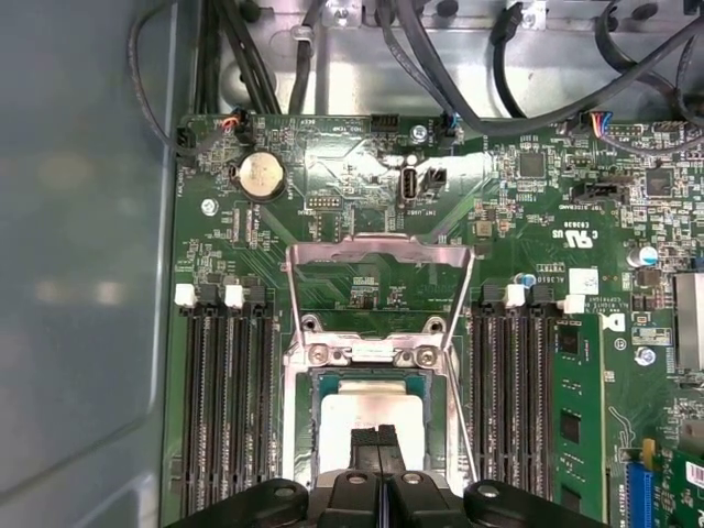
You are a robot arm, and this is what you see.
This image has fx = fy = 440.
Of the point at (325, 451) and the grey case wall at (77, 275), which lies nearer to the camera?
grey case wall at (77, 275)
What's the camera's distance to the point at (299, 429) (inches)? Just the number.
7.4
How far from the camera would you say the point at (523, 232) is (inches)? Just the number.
7.7
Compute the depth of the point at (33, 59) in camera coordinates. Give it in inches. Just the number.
4.5
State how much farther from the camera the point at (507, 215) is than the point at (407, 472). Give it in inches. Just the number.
3.3
